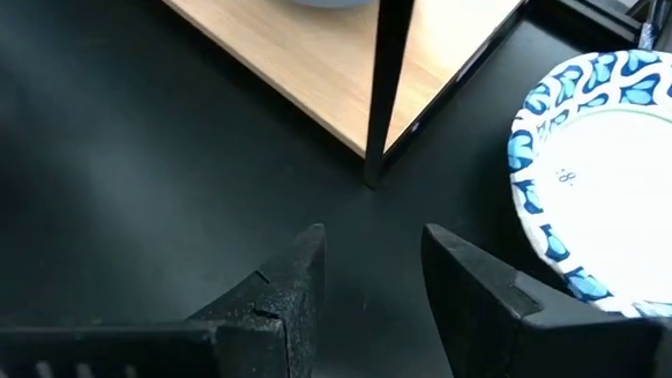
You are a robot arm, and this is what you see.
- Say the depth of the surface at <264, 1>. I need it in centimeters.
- Around 25.7 cm.
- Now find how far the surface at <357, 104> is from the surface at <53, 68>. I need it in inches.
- Around 9.8 in.
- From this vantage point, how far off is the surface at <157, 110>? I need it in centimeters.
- Around 28.5 cm.
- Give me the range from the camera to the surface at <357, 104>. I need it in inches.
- Around 9.0 in.
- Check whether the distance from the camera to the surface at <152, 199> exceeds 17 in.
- No.
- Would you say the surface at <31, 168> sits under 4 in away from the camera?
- No.
